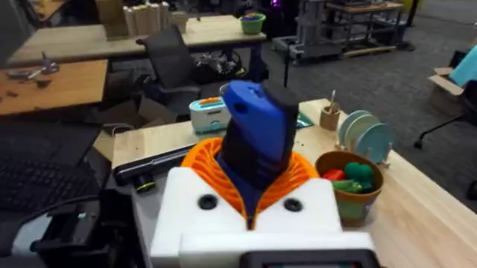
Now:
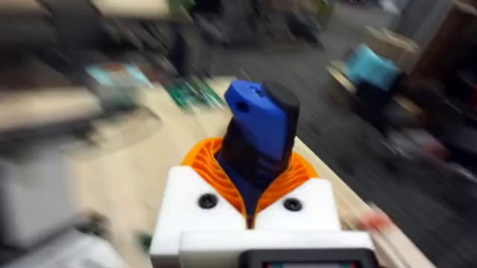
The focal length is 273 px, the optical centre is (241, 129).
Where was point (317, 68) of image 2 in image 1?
[414, 76]
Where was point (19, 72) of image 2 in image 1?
[135, 110]
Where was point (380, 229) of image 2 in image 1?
out of view
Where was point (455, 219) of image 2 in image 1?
out of view
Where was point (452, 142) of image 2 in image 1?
out of view
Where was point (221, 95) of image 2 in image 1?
[310, 116]
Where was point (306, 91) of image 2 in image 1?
[402, 103]
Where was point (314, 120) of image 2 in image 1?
[415, 134]
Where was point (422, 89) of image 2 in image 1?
out of view
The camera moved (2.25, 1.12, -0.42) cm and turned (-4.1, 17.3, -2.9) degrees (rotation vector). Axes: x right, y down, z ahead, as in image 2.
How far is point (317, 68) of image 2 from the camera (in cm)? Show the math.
In image 1: (414, 76)
Lens distortion: small
With the camera's turn undone = (414, 76) rotated by (4.1, -17.3, 2.9) degrees = (319, 69)
Disparity in x = 319 − 317 = 2 px, too small to triangulate
Depth ≈ 399.3 cm
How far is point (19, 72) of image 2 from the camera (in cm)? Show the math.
In image 1: (135, 110)
Lens distortion: small
With the camera's turn undone = (135, 110) rotated by (4.1, -17.3, 2.9) degrees = (24, 76)
Disparity in x = 24 − 19 = 5 px, too small to triangulate
Depth ≈ 89.8 cm
